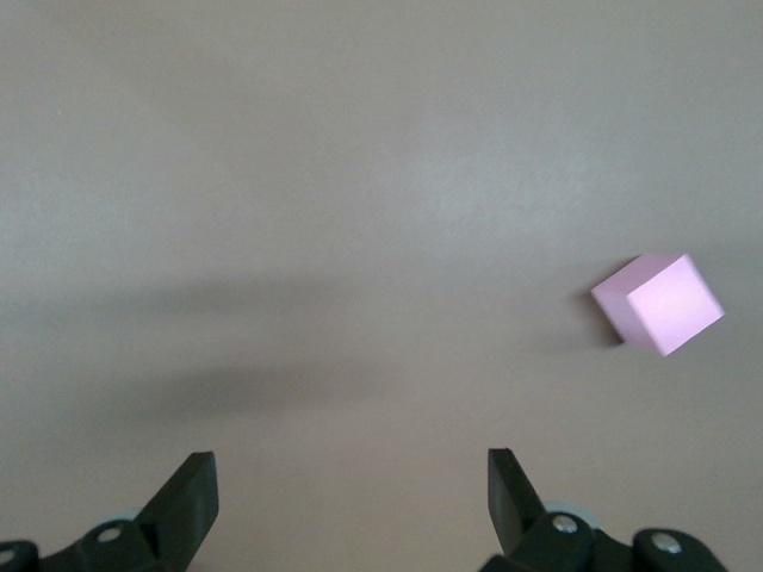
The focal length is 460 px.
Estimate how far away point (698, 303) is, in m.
0.38
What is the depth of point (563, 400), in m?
0.44
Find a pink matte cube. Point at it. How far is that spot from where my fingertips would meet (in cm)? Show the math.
Where the fingertips would meet: pixel (354, 455), depth ≈ 16.4 cm
Pink matte cube: pixel (658, 303), depth ≈ 37.3 cm
Ahead = object depth - fingertip depth = 37.3 - 16.4 = 20.9 cm
Right of the fingertips ≈ 23.4 cm
Down from the fingertips ≈ -4.7 cm
Straight-line distance = √(ahead² + right² + down²) = √(20.9² + 23.4² + (-4.7)²) = 31.7 cm
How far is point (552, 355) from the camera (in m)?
0.43
